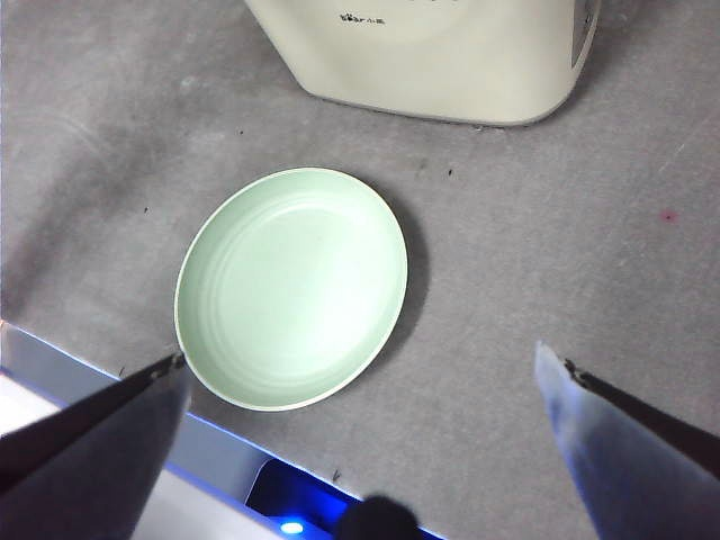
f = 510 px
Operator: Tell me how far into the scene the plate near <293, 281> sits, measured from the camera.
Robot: 41.6 cm
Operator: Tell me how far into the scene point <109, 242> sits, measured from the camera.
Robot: 50.1 cm
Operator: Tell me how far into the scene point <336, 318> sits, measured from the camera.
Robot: 39.3 cm
